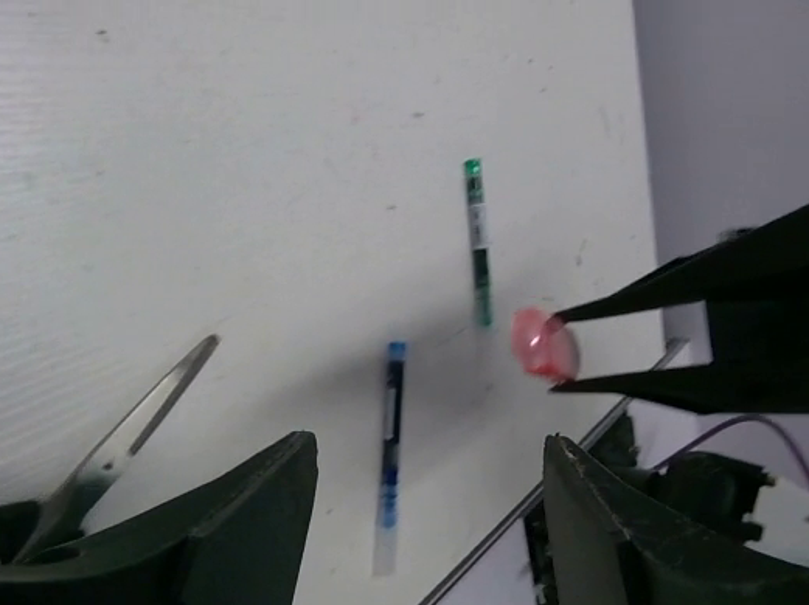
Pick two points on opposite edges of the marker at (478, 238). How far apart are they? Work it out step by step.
Physical span ≈ 11.2 cm
Edge pixels: (472, 158), (486, 326)
Span in pixels = √((486 − 472)² + (326 − 158)²) = 169 px
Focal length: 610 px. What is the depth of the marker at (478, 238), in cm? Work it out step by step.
Depth = focal length × physical span / span in pixels = 610 × 11.2 / 169 = 40.4 cm
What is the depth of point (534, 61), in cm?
45.9
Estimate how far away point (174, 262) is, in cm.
26.1
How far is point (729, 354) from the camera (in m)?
0.257
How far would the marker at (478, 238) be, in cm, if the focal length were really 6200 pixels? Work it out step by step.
Depth = focal length × physical span / span in pixels = 6200 × 11.2 / 169 = 410.9 cm
